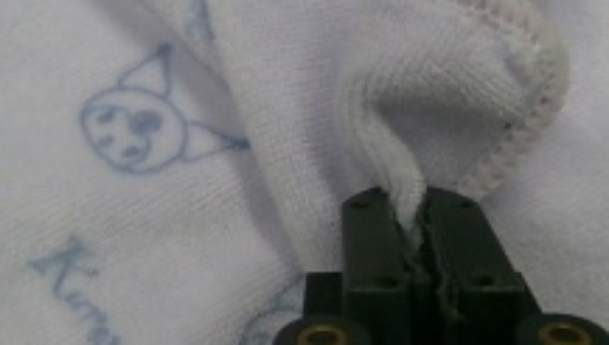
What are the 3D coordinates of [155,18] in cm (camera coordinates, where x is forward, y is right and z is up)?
(13.2, -3.1, 3.2)

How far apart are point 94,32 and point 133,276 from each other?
0.055 metres

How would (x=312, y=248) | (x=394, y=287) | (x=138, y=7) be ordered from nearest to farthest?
(x=394, y=287) → (x=312, y=248) → (x=138, y=7)

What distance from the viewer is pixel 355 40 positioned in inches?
4.44

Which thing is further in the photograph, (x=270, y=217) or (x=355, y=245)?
(x=270, y=217)

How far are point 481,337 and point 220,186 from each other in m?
0.058

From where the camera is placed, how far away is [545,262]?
0.115 meters

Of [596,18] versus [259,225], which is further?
[596,18]

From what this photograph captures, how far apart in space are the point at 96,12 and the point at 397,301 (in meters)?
0.094

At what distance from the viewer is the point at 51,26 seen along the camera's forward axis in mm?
131

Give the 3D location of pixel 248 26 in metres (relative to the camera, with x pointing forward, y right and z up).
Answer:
(0.121, -0.011, 0.028)

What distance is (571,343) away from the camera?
6.8 centimetres

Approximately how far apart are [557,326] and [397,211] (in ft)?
0.117

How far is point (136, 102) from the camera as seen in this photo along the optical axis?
122mm

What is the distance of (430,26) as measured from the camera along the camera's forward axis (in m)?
0.107

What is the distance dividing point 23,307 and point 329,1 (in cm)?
8.2

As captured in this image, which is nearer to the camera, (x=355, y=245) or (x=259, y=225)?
(x=355, y=245)

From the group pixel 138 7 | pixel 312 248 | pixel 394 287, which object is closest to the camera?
pixel 394 287

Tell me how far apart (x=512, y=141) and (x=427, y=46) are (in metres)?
0.022

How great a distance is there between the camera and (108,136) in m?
0.118

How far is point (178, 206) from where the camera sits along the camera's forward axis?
11.1 centimetres

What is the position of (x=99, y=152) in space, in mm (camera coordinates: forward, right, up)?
(116, -38, 4)

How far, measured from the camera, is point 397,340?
0.076 meters
